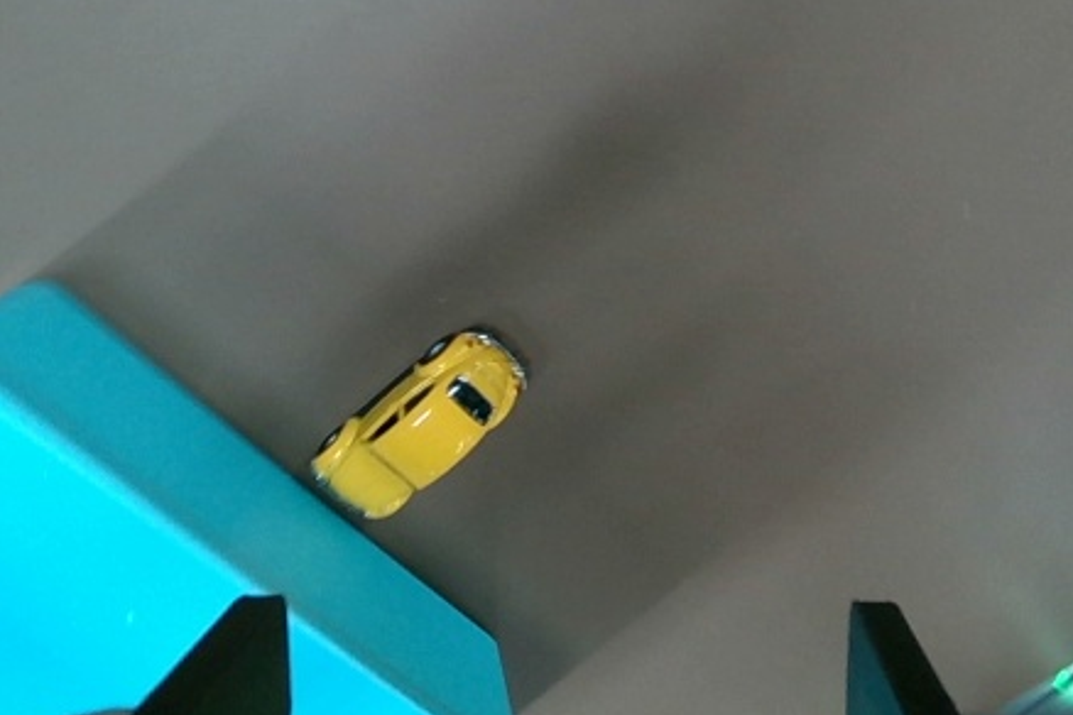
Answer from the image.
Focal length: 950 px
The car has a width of 4.7 cm.
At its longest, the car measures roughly 10.6 cm.
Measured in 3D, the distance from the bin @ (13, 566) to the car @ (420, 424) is 21.5 cm.
